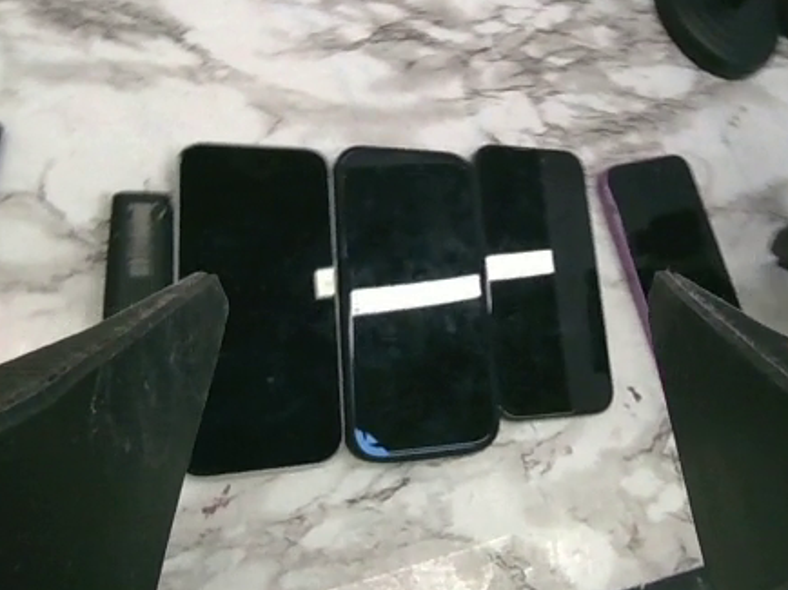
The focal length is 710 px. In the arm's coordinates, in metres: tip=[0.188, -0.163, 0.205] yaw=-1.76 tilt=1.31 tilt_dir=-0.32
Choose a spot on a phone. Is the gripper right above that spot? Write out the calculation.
Phone: at (413, 302)
Going straight down, the gripper lands at: (265, 399)
Gap right in the image: about 0.064 m
Gap up in the image: about 0.049 m
Image right, in the arm's axes = (cos(yaw), sin(yaw)) = (cos(-1.76), sin(-1.76)) = (-0.188, -0.982)
Image up, in the arm's axes = (-sin(yaw), cos(yaw)) = (0.982, -0.188)
Move = gap right * image right + gap up * image up = 0.064 * (-0.188, -0.982) + 0.049 * (0.982, -0.188) = (0.036, -0.072) m
Goal = tip + move = (0.188, -0.163) + (0.036, -0.072) = (0.224, -0.235) m
Distance to move = sqrt(0.036^2 + (-0.072)^2) = 0.080 m
Lined up (within 0.02 m)? 0.080 >= 0.02, so no
